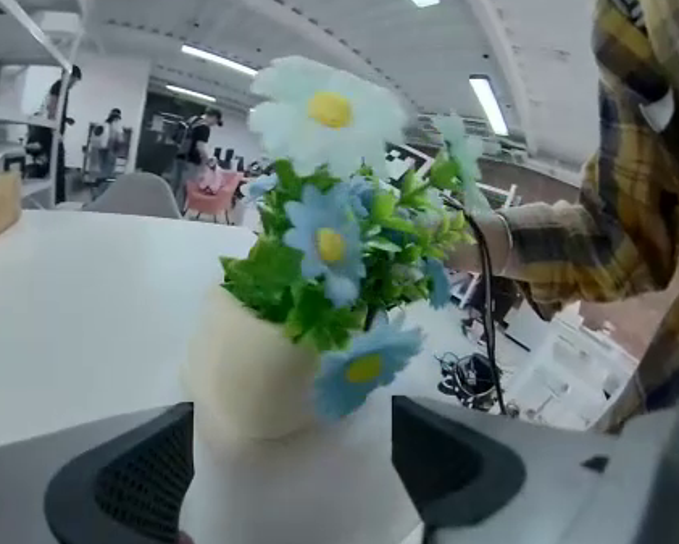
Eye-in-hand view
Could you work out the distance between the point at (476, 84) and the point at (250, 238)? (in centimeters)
293.7 centimeters.
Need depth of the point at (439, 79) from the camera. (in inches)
109.7 inches.
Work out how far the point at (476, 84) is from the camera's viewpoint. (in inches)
82.0 inches.
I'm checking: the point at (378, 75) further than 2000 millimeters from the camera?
Yes.
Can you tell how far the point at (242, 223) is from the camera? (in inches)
133.6 inches.
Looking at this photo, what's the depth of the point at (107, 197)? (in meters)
0.729 meters.
